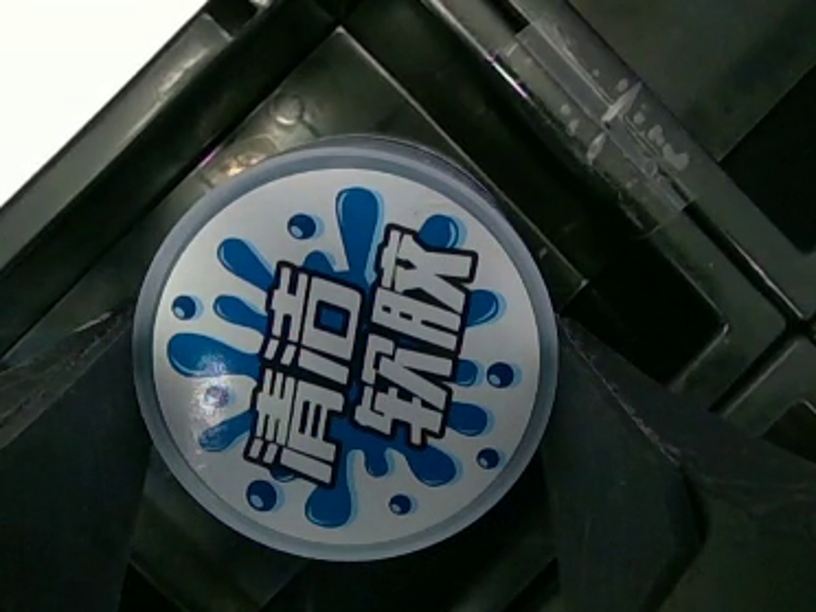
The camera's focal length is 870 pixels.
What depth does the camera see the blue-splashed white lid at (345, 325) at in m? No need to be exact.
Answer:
0.13m
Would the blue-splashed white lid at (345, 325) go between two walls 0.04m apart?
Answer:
no
